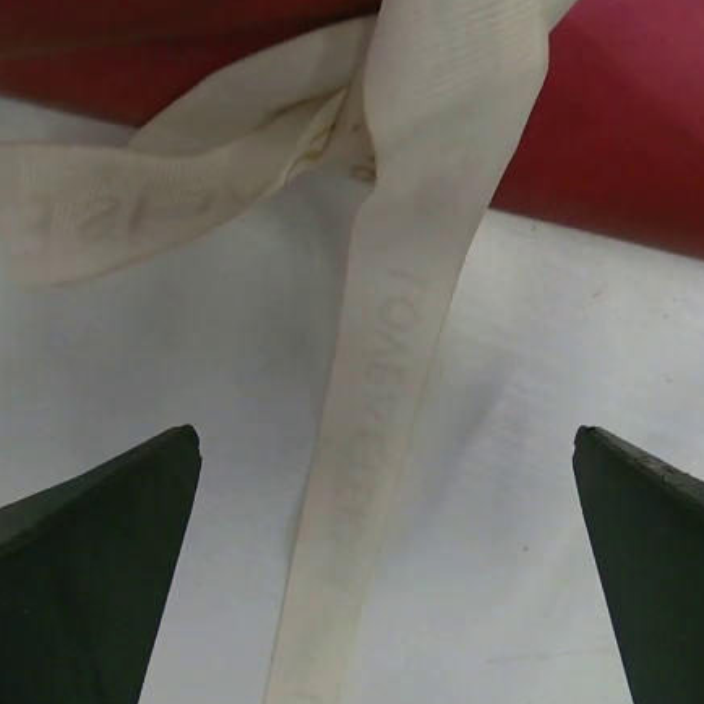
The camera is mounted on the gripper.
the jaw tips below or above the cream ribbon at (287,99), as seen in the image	below
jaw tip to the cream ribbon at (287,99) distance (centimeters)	7.7
